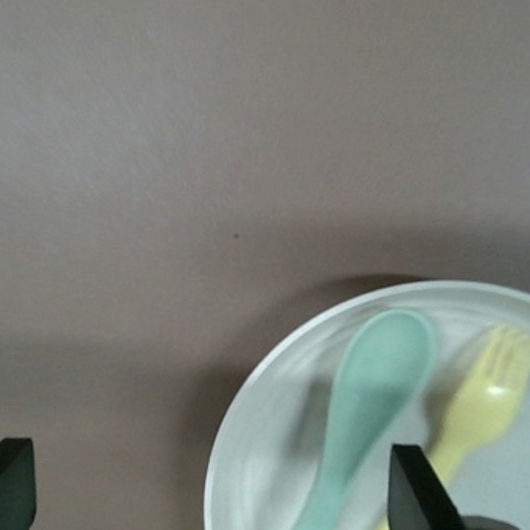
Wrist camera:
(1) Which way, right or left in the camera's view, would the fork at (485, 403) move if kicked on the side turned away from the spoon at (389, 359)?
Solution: left
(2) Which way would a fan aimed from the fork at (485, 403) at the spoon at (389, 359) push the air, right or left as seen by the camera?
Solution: left
